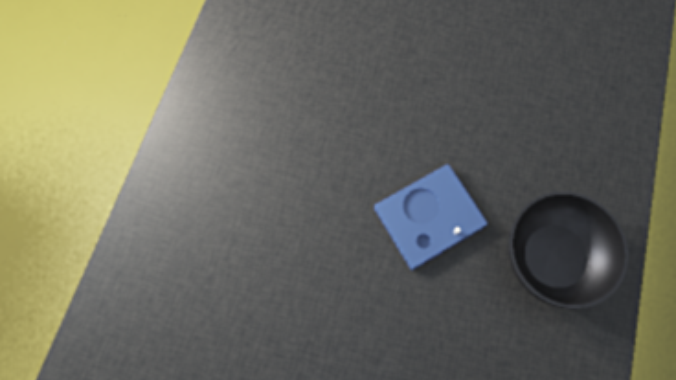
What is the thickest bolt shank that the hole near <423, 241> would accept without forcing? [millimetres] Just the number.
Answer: 17
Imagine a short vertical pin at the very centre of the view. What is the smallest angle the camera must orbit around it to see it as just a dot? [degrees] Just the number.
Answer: 18
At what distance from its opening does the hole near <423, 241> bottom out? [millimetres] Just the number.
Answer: 8
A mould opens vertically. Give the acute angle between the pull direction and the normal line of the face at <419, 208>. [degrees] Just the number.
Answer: 0
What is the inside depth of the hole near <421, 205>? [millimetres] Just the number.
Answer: 4
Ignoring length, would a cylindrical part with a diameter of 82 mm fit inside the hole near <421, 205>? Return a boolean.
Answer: False
